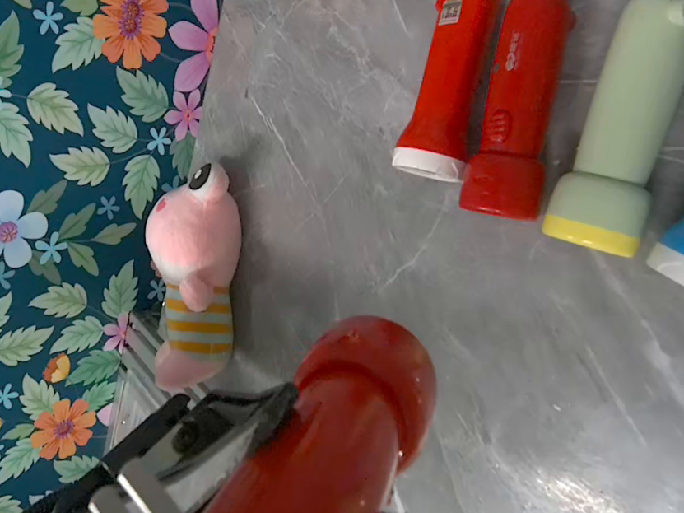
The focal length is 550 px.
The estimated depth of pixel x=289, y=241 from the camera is 51.3 cm.
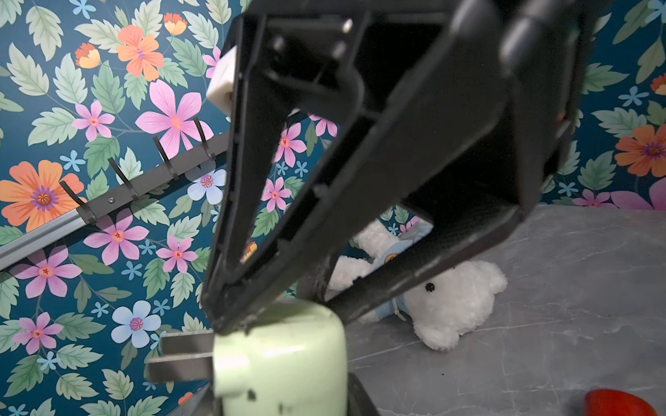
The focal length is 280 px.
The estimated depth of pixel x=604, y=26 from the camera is 54.9 cm.
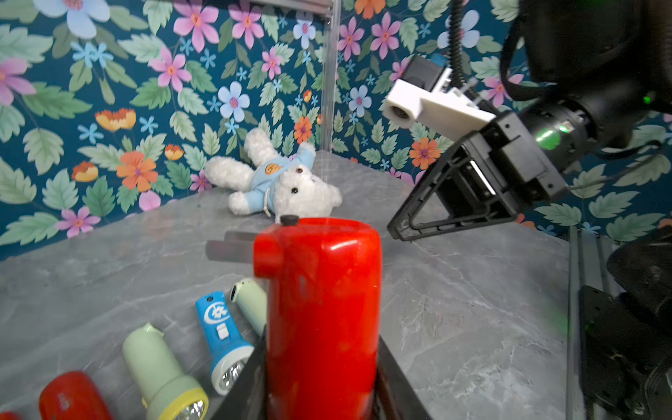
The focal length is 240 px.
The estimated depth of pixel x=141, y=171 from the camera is 48.6 cm.
